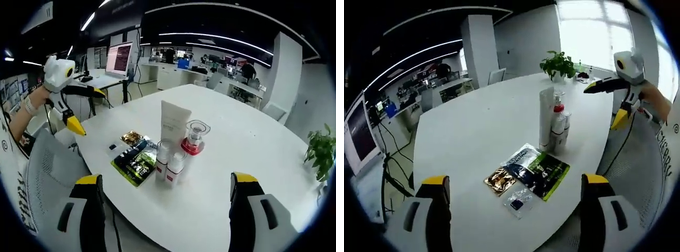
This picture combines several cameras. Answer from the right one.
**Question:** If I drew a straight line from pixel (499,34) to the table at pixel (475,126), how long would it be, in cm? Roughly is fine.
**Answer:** 381

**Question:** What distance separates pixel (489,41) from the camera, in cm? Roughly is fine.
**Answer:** 228

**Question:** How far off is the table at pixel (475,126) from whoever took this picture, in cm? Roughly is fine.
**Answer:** 49

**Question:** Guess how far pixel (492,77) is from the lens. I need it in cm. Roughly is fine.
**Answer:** 125

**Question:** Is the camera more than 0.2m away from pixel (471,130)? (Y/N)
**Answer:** Y

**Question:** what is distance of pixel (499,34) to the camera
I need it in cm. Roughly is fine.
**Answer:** 276

